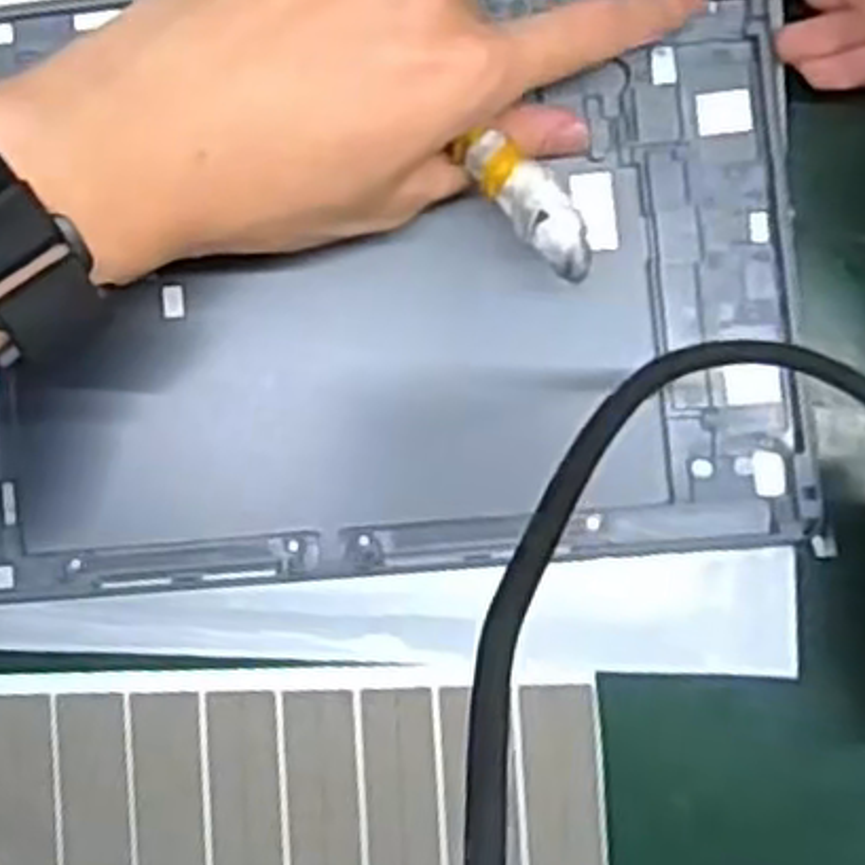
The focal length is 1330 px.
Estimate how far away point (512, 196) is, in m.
0.323
